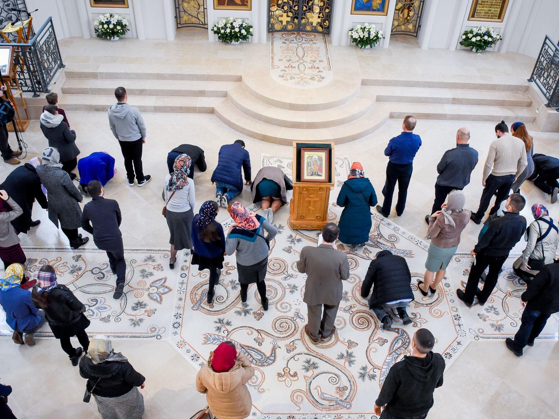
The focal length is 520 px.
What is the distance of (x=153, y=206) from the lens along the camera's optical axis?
327 inches

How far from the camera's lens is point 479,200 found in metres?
8.76

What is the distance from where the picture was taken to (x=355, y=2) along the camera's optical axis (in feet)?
39.6

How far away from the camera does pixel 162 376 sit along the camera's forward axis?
19.3 ft

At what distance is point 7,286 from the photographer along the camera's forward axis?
570 cm

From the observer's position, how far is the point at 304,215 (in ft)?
25.6

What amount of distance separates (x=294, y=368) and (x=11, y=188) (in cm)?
421

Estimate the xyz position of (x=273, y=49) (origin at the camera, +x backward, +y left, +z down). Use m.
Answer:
(-12.14, 0.13, -3.69)

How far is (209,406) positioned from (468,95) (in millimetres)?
9068

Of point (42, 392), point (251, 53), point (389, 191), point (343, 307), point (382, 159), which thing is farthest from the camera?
point (251, 53)

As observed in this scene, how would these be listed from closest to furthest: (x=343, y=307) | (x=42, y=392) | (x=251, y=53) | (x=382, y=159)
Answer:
(x=42, y=392), (x=343, y=307), (x=382, y=159), (x=251, y=53)

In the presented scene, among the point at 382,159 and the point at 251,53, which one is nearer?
the point at 382,159

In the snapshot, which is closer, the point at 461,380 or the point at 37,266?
the point at 461,380

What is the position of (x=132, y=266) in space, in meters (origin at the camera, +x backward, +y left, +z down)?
(-7.27, 2.04, 0.80)

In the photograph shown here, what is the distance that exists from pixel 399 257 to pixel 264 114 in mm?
5173

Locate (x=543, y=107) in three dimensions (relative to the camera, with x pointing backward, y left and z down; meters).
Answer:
(-10.50, -5.38, -2.08)

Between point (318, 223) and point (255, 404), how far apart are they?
308 centimetres

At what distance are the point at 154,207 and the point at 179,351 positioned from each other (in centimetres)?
285

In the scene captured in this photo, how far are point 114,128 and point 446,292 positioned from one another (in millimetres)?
5381

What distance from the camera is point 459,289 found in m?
6.97

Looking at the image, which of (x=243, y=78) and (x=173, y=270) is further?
(x=243, y=78)

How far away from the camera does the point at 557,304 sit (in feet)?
18.2

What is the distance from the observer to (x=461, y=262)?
295 inches
